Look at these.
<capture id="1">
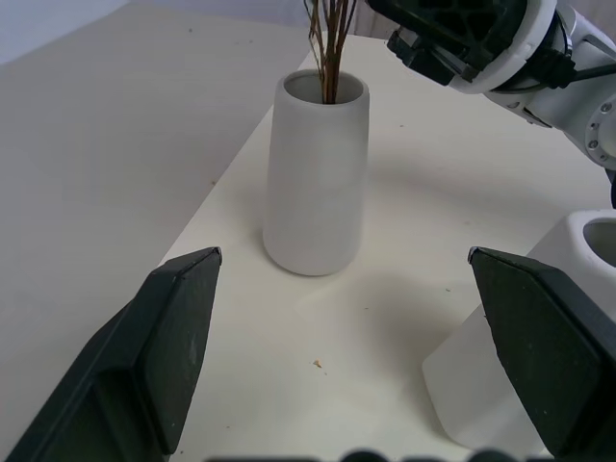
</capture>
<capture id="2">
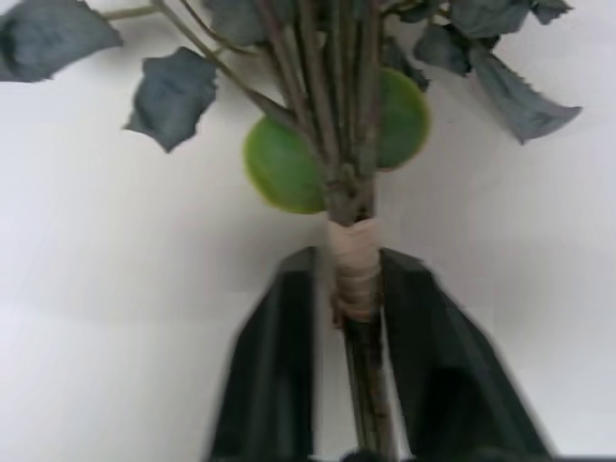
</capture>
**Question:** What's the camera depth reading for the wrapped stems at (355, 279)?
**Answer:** 9.0 centimetres

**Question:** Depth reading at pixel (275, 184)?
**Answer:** 9.5 centimetres

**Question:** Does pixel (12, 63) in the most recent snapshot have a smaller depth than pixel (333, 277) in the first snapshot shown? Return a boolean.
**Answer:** true

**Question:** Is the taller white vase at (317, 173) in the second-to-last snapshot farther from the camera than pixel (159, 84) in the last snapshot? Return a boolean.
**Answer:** true

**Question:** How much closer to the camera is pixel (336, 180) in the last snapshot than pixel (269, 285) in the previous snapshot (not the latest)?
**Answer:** 21.8 centimetres

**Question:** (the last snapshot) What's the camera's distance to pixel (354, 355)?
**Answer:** 9.4 centimetres

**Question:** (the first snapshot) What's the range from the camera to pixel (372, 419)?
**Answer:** 23.5 centimetres

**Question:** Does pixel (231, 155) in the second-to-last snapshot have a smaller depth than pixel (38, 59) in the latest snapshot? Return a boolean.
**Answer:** false

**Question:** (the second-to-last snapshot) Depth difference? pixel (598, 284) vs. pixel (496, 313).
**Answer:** 4.4 centimetres

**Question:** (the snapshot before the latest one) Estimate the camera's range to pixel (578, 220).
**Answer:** 14.9 centimetres

